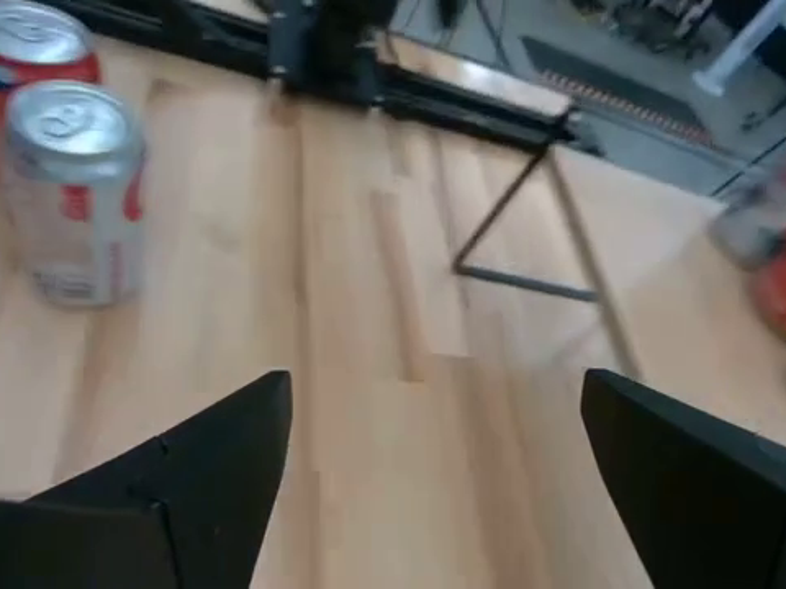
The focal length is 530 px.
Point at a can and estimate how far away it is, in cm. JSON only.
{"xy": [76, 136], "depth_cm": 24.9}
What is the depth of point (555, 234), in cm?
58.2
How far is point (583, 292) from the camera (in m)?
0.54
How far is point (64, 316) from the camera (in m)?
0.32
